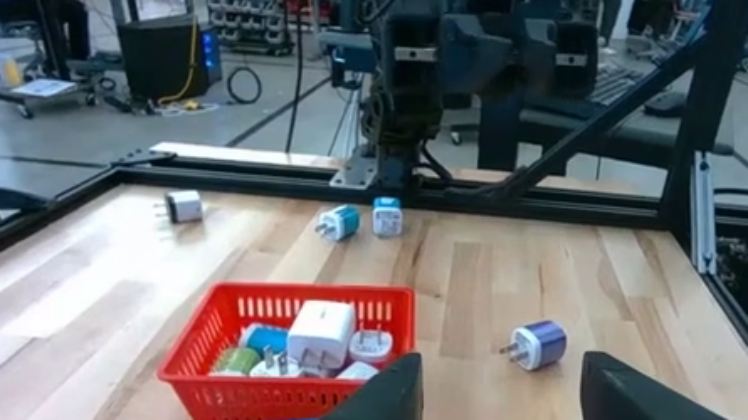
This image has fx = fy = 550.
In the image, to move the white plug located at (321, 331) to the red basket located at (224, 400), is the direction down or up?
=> Down
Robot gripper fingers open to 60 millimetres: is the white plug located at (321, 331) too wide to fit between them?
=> Nope
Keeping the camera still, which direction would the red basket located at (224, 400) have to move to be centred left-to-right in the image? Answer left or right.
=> Right
